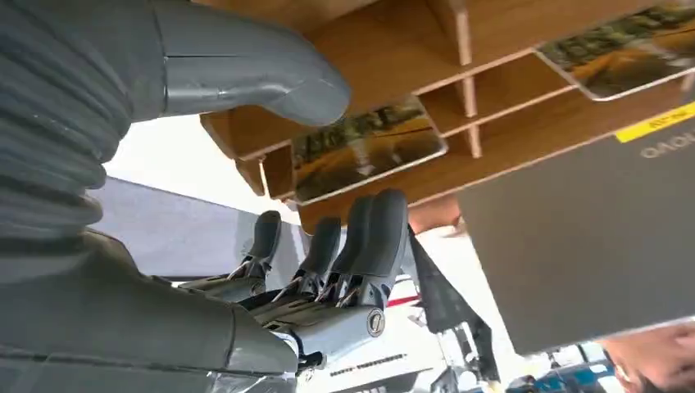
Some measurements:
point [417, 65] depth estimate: 14.8 cm
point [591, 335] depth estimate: 25.1 cm
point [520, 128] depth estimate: 18.7 cm
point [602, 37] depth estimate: 13.3 cm
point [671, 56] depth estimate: 11.9 cm
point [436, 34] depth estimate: 15.0 cm
